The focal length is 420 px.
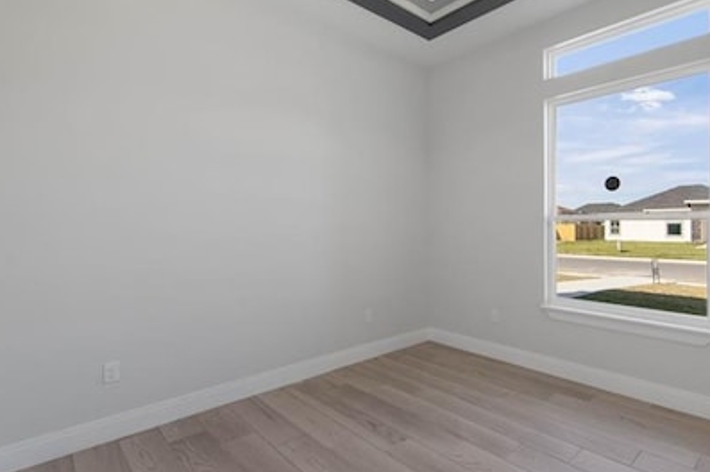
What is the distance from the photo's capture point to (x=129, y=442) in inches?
112

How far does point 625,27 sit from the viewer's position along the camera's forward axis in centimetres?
277

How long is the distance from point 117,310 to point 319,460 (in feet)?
4.98

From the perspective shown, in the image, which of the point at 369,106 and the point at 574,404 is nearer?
the point at 574,404

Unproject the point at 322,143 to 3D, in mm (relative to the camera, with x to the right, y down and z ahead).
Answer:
(-222, -805, 3742)

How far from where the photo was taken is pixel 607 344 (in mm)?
2918

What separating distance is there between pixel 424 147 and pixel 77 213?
298 cm

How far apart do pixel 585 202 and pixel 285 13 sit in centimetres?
286

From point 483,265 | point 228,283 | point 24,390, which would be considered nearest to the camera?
point 24,390

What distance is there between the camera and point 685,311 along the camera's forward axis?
2.58m

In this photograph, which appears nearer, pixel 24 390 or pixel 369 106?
pixel 24 390

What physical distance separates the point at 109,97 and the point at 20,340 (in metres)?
1.42

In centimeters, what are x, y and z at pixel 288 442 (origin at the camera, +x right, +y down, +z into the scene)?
(-34, 120, 266)

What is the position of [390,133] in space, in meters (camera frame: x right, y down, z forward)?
(0.41, -1.04, 4.20)

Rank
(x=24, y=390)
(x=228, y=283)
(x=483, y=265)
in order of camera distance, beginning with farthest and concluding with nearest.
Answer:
(x=483, y=265)
(x=228, y=283)
(x=24, y=390)

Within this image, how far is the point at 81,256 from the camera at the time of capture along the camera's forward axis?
2.80 metres

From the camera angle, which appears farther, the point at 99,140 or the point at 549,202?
the point at 549,202

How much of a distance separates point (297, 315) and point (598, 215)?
2553mm

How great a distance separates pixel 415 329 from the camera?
14.5 feet

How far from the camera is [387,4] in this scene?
3.30m

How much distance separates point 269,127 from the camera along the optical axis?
345 cm

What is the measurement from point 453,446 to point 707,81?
2.84 meters

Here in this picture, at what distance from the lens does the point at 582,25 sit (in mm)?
2977
